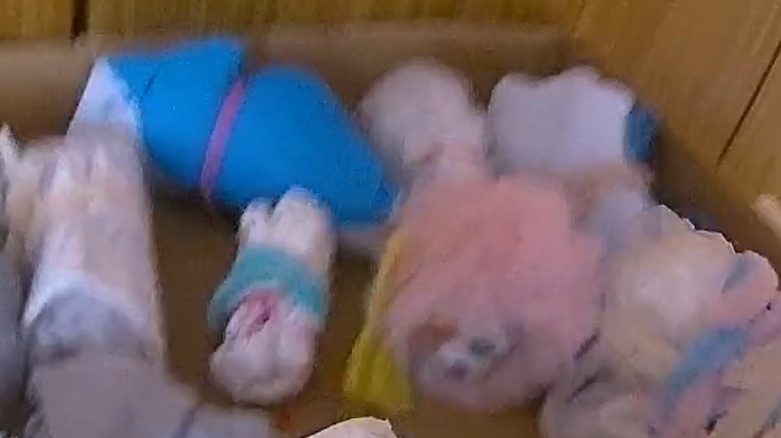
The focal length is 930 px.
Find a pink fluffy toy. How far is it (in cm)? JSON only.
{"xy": [492, 277], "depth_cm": 22.7}
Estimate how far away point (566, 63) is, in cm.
34.0
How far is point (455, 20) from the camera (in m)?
0.321
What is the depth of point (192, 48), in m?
0.266
